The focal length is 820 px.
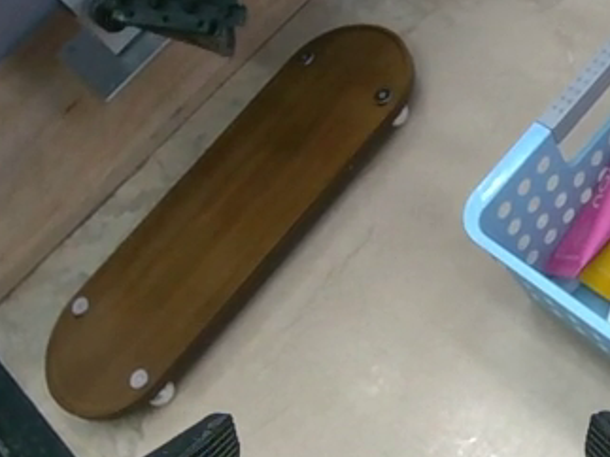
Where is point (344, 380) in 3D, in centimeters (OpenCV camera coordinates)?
(2.4, 8.5, 45.9)

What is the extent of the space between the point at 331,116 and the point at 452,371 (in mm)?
186

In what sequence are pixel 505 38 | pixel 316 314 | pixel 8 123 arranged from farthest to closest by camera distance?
pixel 8 123 > pixel 505 38 > pixel 316 314

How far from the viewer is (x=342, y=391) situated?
0.457 m

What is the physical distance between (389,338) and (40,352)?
25.6 cm

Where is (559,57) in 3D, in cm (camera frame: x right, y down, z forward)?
(16.1, -10.7, 49.7)

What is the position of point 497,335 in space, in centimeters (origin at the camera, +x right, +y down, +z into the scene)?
(10.3, 5.7, 42.9)

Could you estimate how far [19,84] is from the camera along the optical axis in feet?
2.390

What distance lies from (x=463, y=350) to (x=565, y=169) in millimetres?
112

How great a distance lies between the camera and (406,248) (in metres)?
0.482

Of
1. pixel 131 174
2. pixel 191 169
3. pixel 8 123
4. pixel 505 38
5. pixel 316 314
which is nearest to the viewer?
pixel 316 314

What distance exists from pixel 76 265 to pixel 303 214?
0.637ft

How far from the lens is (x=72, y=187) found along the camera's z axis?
62.8cm

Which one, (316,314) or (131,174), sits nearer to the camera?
(316,314)

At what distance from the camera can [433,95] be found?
0.530 meters

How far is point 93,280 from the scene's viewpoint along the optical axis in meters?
0.552

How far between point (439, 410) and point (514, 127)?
17.9cm

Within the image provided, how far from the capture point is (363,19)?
0.596m

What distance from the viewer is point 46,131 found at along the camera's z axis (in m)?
0.678

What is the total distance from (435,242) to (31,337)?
294 mm

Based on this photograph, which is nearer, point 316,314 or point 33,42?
point 316,314

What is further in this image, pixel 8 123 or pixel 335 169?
pixel 8 123

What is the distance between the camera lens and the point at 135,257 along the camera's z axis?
54.6 centimetres
